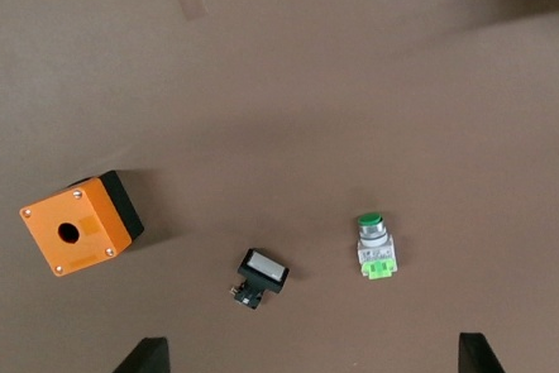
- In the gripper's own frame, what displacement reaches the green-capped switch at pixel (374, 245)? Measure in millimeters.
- right: 38mm, down: 55mm, forward: 338mm
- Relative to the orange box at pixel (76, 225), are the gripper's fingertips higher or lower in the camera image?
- lower
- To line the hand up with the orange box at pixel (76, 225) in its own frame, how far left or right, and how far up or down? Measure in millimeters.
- left: 253mm, down: 27mm
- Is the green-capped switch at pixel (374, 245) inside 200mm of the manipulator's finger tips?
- no
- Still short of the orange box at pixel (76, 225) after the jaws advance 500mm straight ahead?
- no
